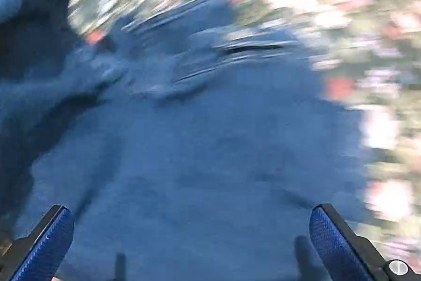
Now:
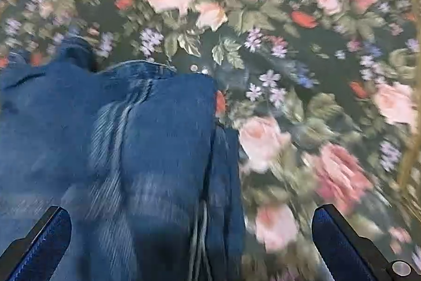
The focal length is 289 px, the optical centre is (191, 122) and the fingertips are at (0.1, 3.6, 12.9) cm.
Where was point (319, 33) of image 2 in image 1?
[398, 48]
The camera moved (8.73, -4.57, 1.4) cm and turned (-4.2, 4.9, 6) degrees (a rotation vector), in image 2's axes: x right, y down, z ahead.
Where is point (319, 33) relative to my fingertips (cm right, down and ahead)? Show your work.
In image 1: (398, 48)
Lens distortion: too large to triangulate
Estimated depth ≈ 25.9 cm
Right of the camera ≈ 12.8 cm
Down from the camera ≈ -8.9 cm
Offset = (right, down, depth) - fingertips = (12.8, -8.9, 25.9) - (0.1, 3.6, 12.9) = (12.7, -12.5, 13.0) cm
Between the fingers? no
